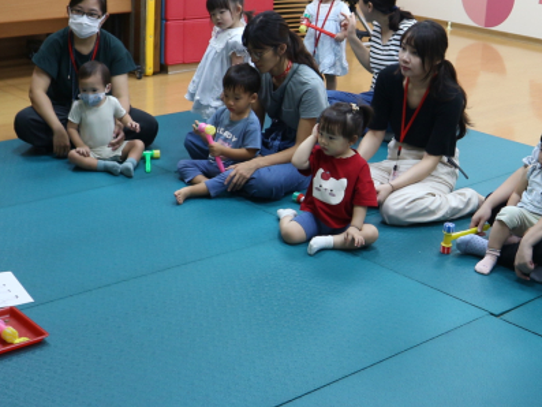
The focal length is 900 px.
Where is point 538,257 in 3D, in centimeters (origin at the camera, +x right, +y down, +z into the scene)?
(106, 21, 353)

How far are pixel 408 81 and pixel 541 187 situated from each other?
801 millimetres

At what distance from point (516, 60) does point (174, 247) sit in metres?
5.17

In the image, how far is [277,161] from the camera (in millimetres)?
4424

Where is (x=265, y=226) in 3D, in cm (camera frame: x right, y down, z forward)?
(-2, 10, 409)

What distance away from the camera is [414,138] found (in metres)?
4.20

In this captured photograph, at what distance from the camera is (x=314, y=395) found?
275 cm

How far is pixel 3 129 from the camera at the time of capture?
5500mm

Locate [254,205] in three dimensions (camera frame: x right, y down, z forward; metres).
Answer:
(-0.08, 0.01, 4.35)

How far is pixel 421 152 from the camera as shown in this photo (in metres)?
4.22

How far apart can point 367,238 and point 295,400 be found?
4.10 feet

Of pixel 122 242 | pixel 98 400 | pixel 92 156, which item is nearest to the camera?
pixel 98 400

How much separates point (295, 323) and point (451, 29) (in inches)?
275

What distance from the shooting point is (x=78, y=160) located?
186 inches

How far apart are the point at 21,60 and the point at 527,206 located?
4.95 meters

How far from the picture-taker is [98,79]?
4561mm

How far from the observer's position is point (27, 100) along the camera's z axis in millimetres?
6223

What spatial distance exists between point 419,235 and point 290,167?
75cm

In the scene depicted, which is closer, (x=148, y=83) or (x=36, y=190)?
(x=36, y=190)

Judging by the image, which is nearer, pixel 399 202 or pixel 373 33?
pixel 399 202

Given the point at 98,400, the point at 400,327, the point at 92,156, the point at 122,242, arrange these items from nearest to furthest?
the point at 98,400, the point at 400,327, the point at 122,242, the point at 92,156

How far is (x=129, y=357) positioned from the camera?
116 inches

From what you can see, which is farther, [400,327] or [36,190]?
[36,190]
